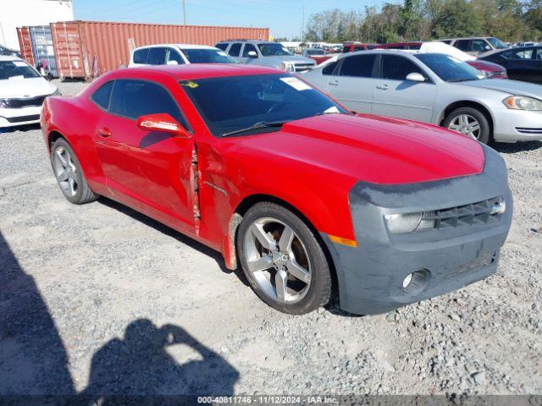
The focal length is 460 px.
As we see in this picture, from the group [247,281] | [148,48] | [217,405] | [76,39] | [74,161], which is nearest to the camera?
[217,405]

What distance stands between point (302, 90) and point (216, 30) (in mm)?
22371

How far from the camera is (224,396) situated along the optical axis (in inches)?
92.7

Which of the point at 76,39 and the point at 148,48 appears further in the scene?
the point at 76,39

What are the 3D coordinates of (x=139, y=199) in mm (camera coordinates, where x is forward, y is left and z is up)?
(3965, 1145, 33)

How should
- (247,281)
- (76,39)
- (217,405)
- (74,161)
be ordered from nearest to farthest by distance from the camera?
(217,405) → (247,281) → (74,161) → (76,39)

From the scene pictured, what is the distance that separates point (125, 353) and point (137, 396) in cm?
37

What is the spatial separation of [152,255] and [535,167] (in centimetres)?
534

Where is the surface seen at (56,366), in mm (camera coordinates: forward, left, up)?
(2580, 1215, -927)

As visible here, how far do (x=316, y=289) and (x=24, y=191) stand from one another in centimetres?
450

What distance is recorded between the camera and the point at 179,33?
23.0 metres

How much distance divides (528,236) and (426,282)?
7.11ft

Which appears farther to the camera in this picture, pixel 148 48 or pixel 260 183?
pixel 148 48

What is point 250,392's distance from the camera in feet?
7.80

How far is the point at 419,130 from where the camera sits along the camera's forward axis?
3398 mm

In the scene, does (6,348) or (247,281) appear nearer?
(6,348)

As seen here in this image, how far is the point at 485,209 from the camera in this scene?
2643 millimetres

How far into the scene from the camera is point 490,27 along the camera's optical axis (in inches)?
2253

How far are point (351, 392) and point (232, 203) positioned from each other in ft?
4.52

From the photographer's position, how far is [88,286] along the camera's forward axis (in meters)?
3.42

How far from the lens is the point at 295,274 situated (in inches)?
111

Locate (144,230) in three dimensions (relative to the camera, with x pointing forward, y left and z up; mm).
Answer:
(4414, 1226, -266)

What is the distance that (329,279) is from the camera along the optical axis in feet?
8.69
